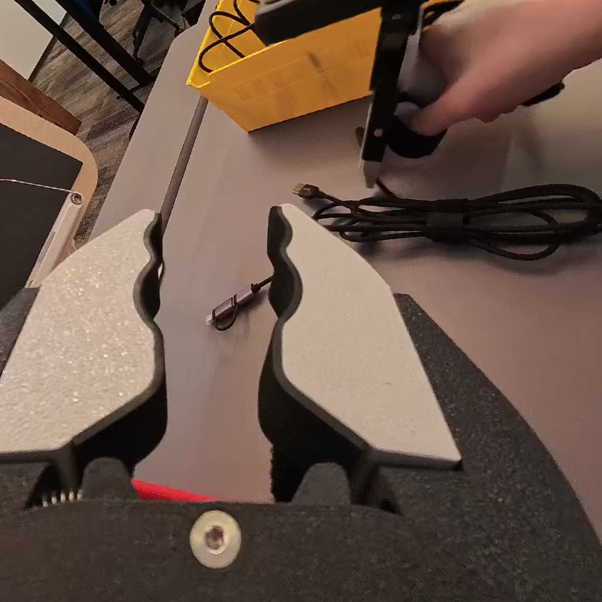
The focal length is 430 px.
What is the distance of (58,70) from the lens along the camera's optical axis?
3806 mm

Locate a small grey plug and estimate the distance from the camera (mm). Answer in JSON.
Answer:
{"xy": [233, 307], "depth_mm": 399}

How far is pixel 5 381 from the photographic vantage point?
6.6 cm

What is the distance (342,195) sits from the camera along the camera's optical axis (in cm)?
40.2

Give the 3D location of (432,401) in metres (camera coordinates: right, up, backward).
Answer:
(0.020, -0.015, -0.079)

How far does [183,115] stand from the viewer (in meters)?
0.617

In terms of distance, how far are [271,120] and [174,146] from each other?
0.186 metres

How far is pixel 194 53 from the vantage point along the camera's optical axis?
69.0 cm

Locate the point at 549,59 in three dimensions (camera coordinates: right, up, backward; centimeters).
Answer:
(13.0, 13.2, -24.0)

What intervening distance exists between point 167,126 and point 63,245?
0.358m

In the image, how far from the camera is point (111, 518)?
5.2cm

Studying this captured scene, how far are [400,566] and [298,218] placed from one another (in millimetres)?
84

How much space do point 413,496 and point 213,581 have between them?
1.16 inches

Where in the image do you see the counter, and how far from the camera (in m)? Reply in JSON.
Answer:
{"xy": [537, 365], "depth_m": 0.285}

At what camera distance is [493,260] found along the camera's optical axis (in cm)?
31.8

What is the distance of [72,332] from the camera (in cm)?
7.6
